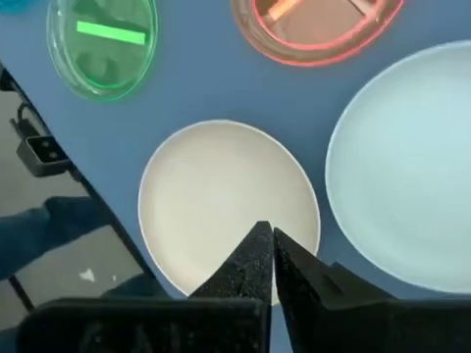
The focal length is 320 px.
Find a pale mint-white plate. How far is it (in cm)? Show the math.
Position in the image: (438, 156)
Opposite edges: (437, 47), (437, 289)
Apparent size = 289 - 47 = 242 px
True size: about 19.5 cm
Depth = focal length * true size / apparent size = 320 * 19.5 / 242 = 25.8 cm
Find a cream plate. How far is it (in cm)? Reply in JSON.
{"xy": [225, 181], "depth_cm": 34.3}
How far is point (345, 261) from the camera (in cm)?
31.2
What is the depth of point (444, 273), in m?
0.27
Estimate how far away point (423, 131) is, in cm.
26.7
